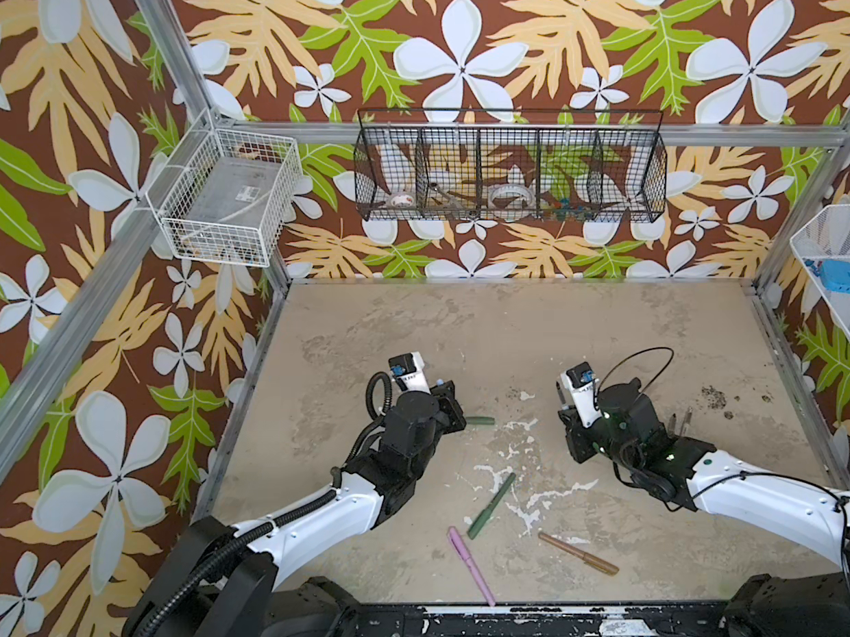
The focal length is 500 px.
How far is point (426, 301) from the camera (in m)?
1.189
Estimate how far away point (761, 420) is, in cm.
99.6
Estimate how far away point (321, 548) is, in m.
0.538
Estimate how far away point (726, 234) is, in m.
1.165
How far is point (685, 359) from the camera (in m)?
1.089
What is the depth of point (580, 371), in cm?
74.6
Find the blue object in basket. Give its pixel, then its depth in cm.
(842, 277), 87.3 cm
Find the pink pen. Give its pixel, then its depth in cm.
(454, 533), 84.7 cm
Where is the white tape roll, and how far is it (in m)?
(515, 198), 1.094 m
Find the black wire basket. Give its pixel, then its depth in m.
(482, 164), 0.985 m
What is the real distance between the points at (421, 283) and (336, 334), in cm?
25.0
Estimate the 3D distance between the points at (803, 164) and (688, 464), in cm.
75.3
